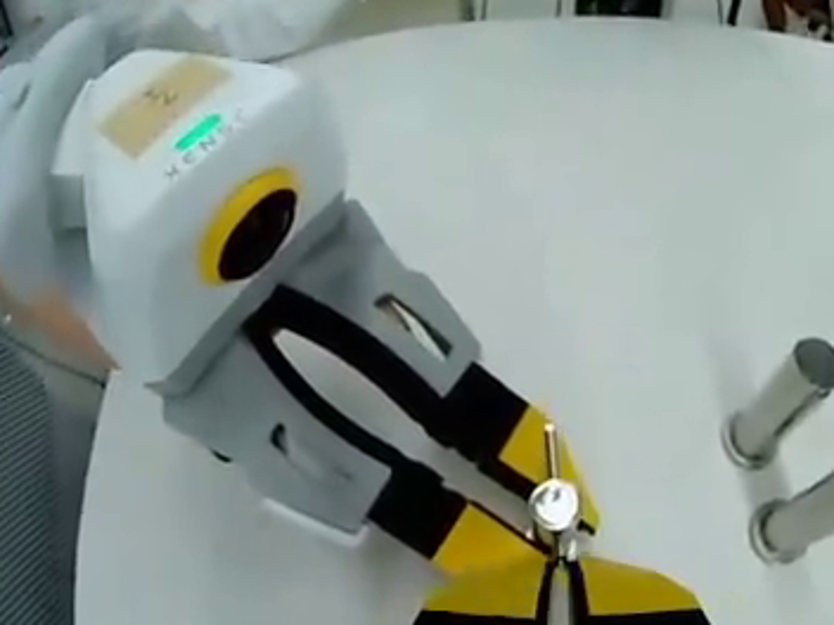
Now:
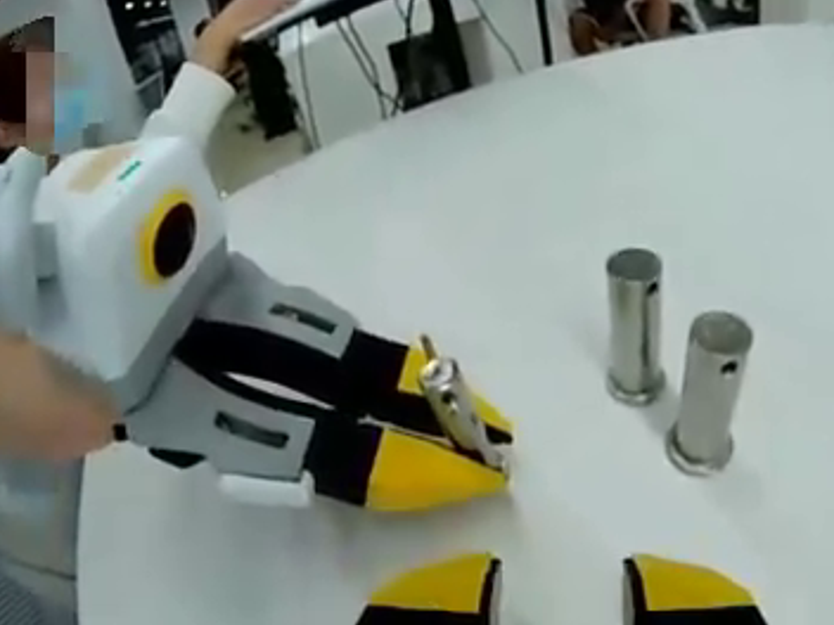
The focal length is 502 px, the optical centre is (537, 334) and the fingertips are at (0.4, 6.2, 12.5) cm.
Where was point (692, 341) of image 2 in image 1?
out of view
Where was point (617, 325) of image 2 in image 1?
[768, 395]
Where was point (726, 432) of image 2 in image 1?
[810, 542]
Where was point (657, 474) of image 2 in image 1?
[732, 544]
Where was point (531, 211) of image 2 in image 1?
[701, 196]
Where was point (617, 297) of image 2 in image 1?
[785, 380]
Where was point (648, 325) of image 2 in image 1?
[797, 414]
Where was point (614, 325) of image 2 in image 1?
[765, 394]
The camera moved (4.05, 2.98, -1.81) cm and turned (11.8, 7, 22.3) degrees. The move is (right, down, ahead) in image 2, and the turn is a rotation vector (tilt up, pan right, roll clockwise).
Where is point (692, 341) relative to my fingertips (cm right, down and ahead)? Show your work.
Same point in image 1: out of view, so can't triangulate
Depth ≈ 14.3 cm
Right of the camera ≈ 4.6 cm
Down from the camera ≈ 0.2 cm
Offset = (right, down, depth) − fingertips = (4.6, 0.2, 14.3) − (0.4, 6.2, 12.5) = (4.2, -6.0, 1.8) cm
Between the fingers? no
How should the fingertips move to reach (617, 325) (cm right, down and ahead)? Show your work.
Same point in image 1: (768, 395)
Lens distortion: too large to triangulate
Depth ≈ 18.1 cm
Right of the camera = (x − centre x) × depth / focal length = (617 − 537) × 18.1 / 502 = 2.9 cm
Down from the camera = (y − centre y) × depth / focal length = (325 − 334) × 18.1 / 502 = -0.3 cm
Offset = (right, down, depth) − fingertips = (2.9, -0.3, 18.1) − (0.4, 6.2, 12.5) = (2.5, -6.5, 5.6) cm
Between the fingers? no
